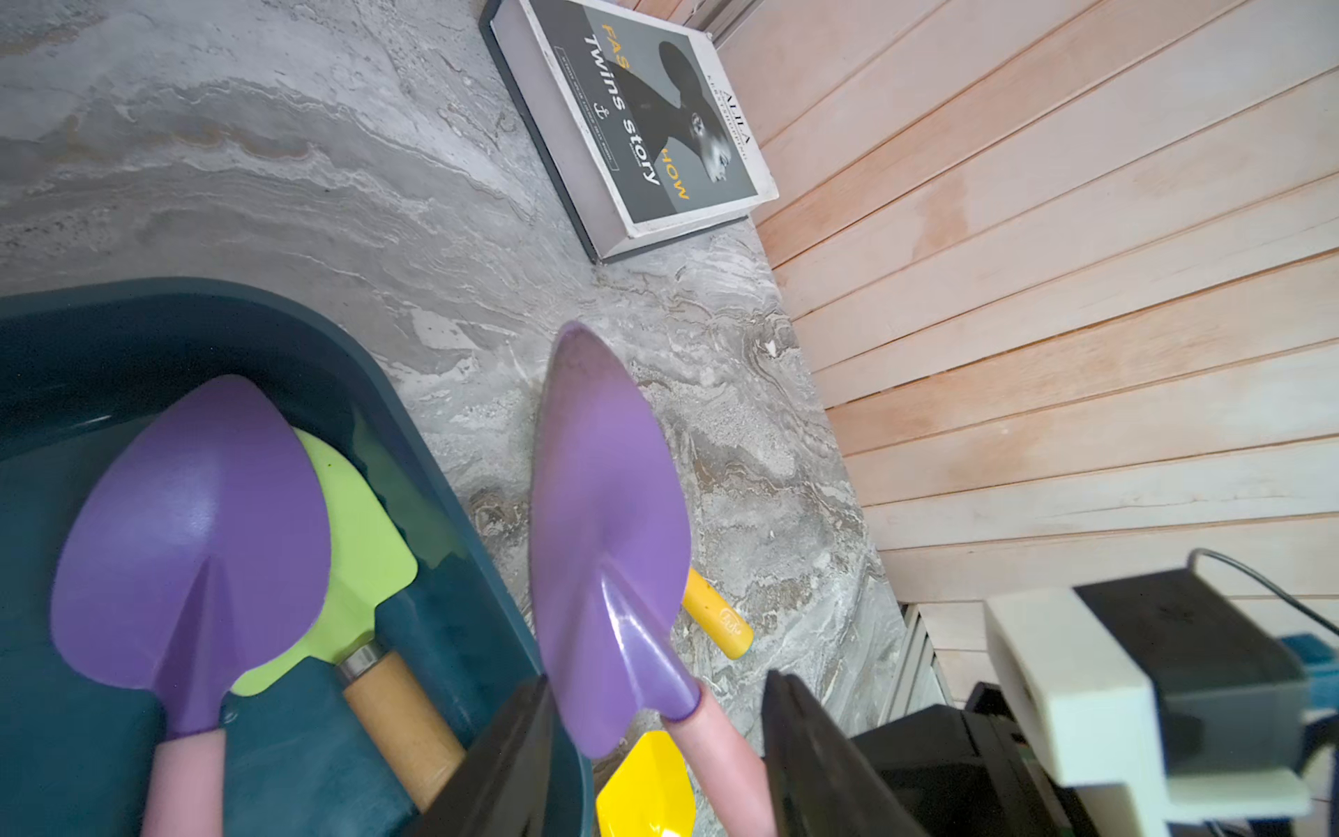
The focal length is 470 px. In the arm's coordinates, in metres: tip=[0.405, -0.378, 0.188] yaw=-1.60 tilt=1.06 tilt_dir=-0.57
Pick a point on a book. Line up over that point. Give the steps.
Book: pixel (616, 79)
Going straight down, the gripper lands at: (563, 680)
Gap right in the image ~ 0.066 m
Gap up in the image ~ 0.369 m
Image right, in the arm's axes = (cos(yaw), sin(yaw)) = (cos(-1.60), sin(-1.60)) = (-0.029, -1.000)
Image up, in the arm's axes = (-sin(yaw), cos(yaw)) = (1.000, -0.029)
Move = gap right * image right + gap up * image up = 0.066 * (-0.029, -1.000) + 0.369 * (1.000, -0.029) = (0.367, -0.077) m
Goal = tip + move = (0.405, -0.378) + (0.367, -0.077) = (0.772, -0.455) m
Length of the move = sqrt(0.367**2 + (-0.077)**2) = 0.375 m
Lined up before moving (within 0.02 m)? 0.375 >= 0.02, so no
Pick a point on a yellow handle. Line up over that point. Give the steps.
Yellow handle: pixel (708, 608)
Going straight down, the gripper lands at: (563, 680)
Gap right in the image ~ 0.182 m
Gap up in the image ~ 0.022 m
Image right, in the arm's axes = (cos(yaw), sin(yaw)) = (cos(-1.60), sin(-1.60)) = (-0.029, -1.000)
Image up, in the arm's axes = (-sin(yaw), cos(yaw)) = (1.000, -0.029)
Move = gap right * image right + gap up * image up = 0.182 * (-0.029, -1.000) + 0.022 * (1.000, -0.029) = (0.017, -0.183) m
Goal = tip + move = (0.405, -0.378) + (0.017, -0.183) = (0.422, -0.561) m
Length of the move = sqrt(0.017**2 + (-0.183)**2) = 0.184 m
Lined up before moving (within 0.02 m)? 0.184 >= 0.02, so no
